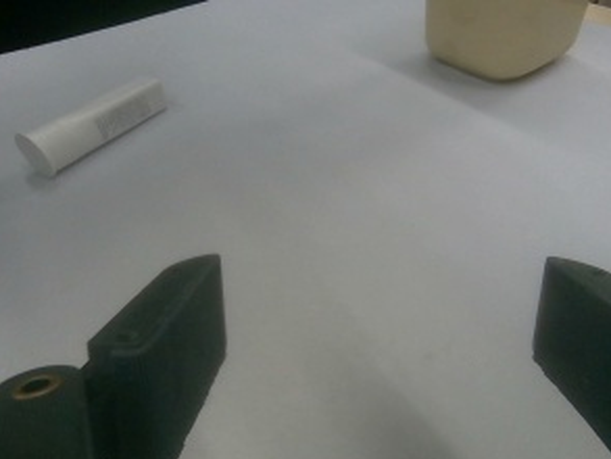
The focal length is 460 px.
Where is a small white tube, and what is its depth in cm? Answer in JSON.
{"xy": [90, 124], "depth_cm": 26.2}
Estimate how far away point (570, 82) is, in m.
0.292
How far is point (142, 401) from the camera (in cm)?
6.5
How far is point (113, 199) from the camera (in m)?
0.236
